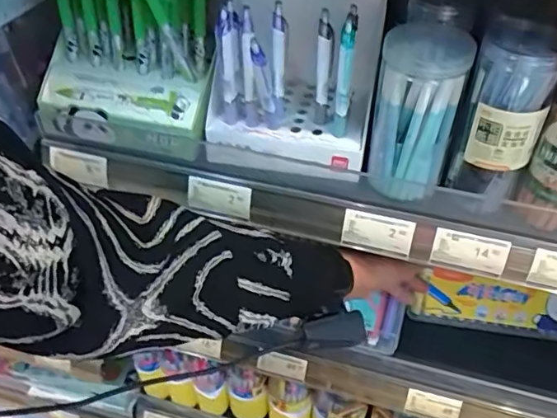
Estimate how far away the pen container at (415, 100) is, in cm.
47.2
